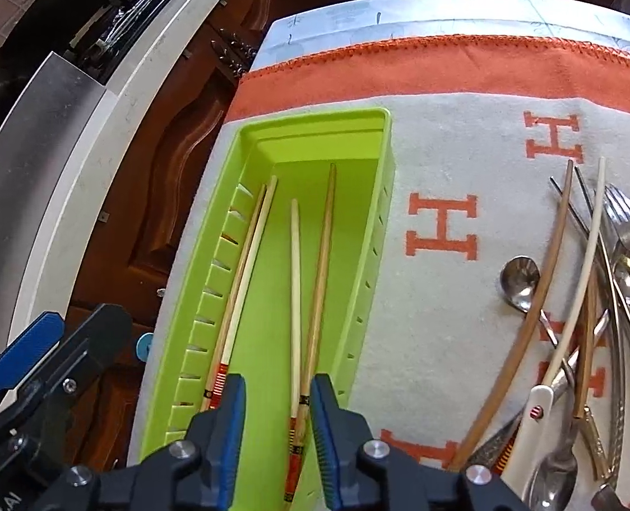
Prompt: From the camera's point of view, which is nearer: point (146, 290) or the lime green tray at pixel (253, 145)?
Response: The lime green tray at pixel (253, 145) is in front.

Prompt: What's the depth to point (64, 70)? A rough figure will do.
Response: I'd estimate 10 inches.

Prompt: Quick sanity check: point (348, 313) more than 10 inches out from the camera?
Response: Nope.

